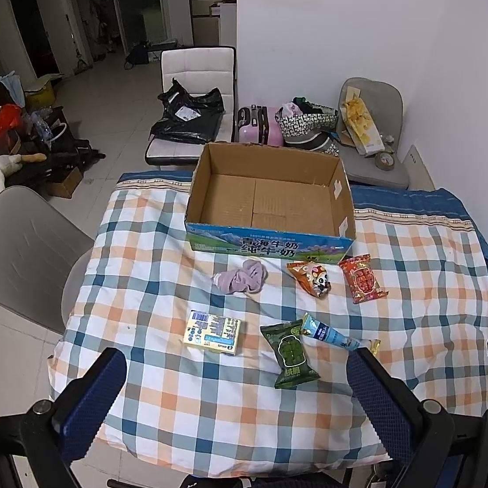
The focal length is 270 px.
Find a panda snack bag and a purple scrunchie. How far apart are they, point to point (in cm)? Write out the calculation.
Panda snack bag: at (310, 277), depth: about 50.4 cm
Purple scrunchie: at (242, 277), depth: about 50.9 cm
Gap across the image: about 13.0 cm
Depth gap = 50.9 - 50.4 = 0.5 cm
Straight-line distance = sqrt(gap across the image^2 + depth gap^2) = sqrt(13.0^2 + 0.5^2) = 13.0 cm
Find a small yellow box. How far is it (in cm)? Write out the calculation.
Location: (213, 332)
Opposite edges: (186, 326), (238, 338)
Span in the image = sqrt((238 - 186)^2 + (338 - 326)^2) = 53 px
Actual span: about 9.2 cm
Distance = focal length * actual span / span in the image = 270 * 9.2 / 53 = 46.9 cm
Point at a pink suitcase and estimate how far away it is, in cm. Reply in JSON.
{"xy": [259, 123], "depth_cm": 117.8}
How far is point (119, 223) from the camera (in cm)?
61.0
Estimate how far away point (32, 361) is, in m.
1.102
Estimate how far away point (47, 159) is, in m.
1.361
